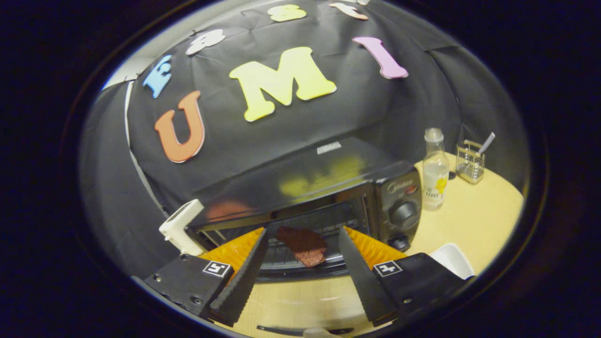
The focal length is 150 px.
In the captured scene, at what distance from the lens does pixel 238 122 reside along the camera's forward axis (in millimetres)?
527

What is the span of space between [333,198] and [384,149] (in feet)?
1.738

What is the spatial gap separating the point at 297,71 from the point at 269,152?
1.301 ft

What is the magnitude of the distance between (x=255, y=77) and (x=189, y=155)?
19.25 inches

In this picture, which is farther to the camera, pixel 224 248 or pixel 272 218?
pixel 272 218

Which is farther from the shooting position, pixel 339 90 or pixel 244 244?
pixel 339 90

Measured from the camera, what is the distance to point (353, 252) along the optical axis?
3.75 inches

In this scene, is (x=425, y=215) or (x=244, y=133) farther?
(x=244, y=133)

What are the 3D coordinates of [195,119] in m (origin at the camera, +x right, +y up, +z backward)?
(-0.472, 0.279, -0.516)

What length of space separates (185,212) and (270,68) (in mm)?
703

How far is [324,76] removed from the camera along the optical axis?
18.50 inches

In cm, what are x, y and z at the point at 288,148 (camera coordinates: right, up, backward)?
(-4.2, 10.8, -55.6)

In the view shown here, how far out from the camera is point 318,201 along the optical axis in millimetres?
151

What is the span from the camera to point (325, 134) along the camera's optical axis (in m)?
0.539

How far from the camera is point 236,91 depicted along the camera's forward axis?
0.491 meters

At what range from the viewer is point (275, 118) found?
0.525 m

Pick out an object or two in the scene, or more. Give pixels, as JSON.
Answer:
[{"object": "white dish", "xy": [453, 260]}, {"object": "clear bottle", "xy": [434, 172]}, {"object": "black electric oven", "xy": [329, 188]}, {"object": "wire holder", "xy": [470, 162]}]

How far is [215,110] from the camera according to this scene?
50.8 cm
